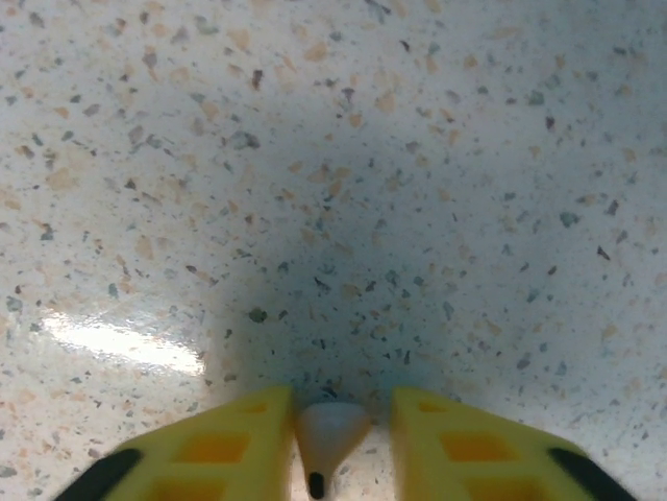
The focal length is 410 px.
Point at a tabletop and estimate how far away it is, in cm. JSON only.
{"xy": [334, 157], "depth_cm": 8.2}
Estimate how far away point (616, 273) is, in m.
0.09
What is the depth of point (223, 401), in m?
0.09
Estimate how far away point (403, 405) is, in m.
0.08
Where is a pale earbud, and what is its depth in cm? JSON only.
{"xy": [331, 430], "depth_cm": 8.6}
